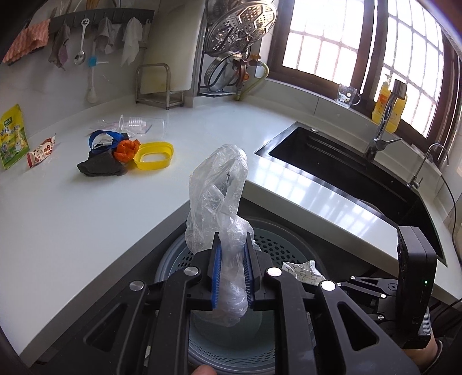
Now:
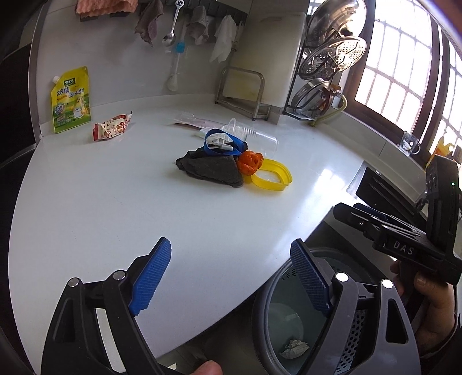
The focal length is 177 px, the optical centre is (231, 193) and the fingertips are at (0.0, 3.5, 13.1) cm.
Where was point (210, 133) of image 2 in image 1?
[94, 136]
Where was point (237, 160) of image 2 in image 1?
[113, 152]
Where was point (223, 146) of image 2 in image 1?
[105, 143]
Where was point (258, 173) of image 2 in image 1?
[145, 157]
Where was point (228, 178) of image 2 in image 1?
[110, 168]
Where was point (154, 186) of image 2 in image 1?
[61, 192]
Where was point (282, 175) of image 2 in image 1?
[170, 153]
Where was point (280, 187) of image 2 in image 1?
[160, 164]
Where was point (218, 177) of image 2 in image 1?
[103, 171]
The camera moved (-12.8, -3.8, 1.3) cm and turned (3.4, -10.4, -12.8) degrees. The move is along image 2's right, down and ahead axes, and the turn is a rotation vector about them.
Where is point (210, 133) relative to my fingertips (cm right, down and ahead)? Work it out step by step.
Match in image 1: (94, 136)
Lens distortion: too large to triangulate
Depth ≈ 24.6 cm
Right of the camera ≈ -3.0 cm
Down from the camera ≈ -8.6 cm
From the fingertips = (right, down, depth) - fingertips = (-3.0, -8.6, 24.6) - (0.0, 3.5, 13.1) = (-3.0, -12.1, 11.5) cm
Is that point where the fingertips would close? no
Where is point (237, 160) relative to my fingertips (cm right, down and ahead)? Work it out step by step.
Match in image 1: (113, 152)
Lens distortion: too large to triangulate
Depth ≈ 24.4 cm
Right of the camera = (x - centre x) × depth / focal length = (237 - 231) × 24.4 / 177 = 0.8 cm
Down from the camera = (y - centre y) × depth / focal length = (160 - 193) × 24.4 / 177 = -4.5 cm
From the fingertips = (right, down, depth) - fingertips = (0.8, -4.5, 24.4) - (0.0, 3.5, 13.1) = (0.8, -8.0, 11.3) cm
Is that point where the fingertips would close? no
